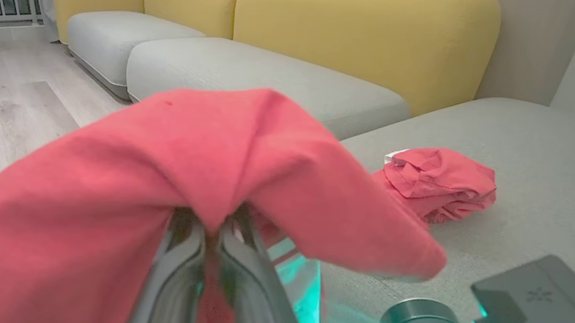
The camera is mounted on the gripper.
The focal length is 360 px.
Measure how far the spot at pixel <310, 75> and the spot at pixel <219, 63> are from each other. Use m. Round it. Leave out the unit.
0.32
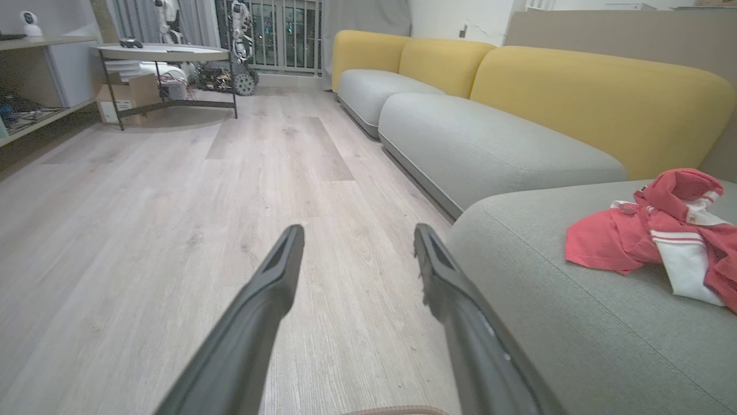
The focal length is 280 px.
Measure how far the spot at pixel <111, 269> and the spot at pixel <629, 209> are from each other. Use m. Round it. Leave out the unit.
1.21
